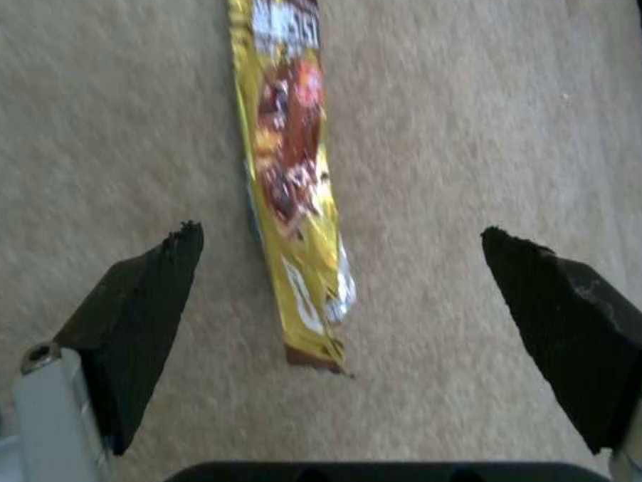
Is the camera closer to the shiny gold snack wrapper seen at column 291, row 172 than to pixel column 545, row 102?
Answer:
Yes
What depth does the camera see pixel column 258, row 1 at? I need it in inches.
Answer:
8.2 inches
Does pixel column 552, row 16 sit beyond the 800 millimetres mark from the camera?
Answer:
No
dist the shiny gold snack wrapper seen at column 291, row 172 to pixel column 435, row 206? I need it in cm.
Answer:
15.9 centimetres
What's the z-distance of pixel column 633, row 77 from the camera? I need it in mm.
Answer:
712 millimetres
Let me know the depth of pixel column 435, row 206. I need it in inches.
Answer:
12.2 inches
